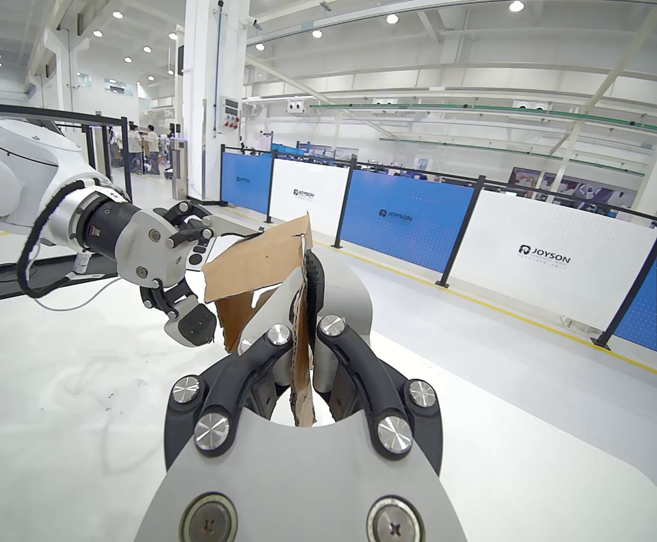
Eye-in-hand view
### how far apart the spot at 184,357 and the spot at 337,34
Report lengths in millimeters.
Close to 5921 mm.

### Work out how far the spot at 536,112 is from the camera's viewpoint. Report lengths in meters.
Roughly 3.631 m.

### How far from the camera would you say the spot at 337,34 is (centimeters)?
Looks like 433.4 cm.

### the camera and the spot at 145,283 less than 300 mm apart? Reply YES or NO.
YES

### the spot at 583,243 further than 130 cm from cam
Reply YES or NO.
YES

